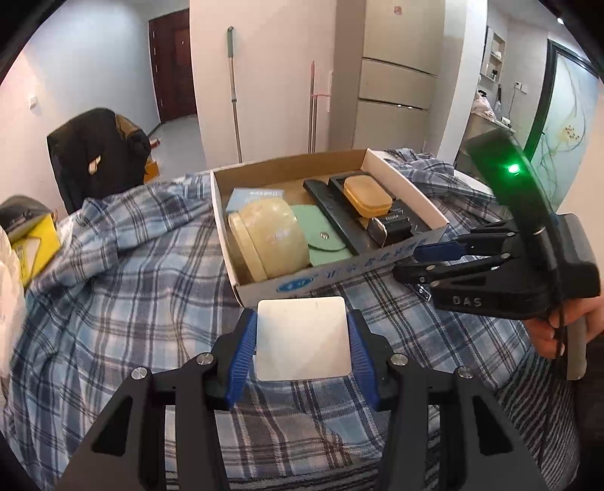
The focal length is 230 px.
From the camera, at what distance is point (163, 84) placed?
2581 mm

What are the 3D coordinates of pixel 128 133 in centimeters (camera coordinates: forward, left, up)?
(89.1, 97.3, 67.8)

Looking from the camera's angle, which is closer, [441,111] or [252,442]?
[252,442]

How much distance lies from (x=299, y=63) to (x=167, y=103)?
10.462 feet

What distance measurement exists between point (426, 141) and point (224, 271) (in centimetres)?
190.0

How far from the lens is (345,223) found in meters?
0.251

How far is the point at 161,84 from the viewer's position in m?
2.577

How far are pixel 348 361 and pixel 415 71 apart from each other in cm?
147.2

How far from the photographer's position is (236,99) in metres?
1.252

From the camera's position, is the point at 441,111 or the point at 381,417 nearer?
the point at 381,417

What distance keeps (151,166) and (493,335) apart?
2.377 m

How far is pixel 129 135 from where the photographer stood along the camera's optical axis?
2.942 ft

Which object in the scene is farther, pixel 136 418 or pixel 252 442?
pixel 252 442

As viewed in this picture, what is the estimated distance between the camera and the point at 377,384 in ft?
0.211

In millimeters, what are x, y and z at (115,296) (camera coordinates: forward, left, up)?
(191, 205, -46)

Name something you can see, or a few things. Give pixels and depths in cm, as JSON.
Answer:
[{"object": "cardboard box", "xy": [340, 278], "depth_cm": 21.0}, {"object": "white square box", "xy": [301, 339], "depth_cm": 11.2}]

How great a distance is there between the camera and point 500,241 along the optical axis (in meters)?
0.140

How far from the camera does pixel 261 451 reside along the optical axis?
0.117 m
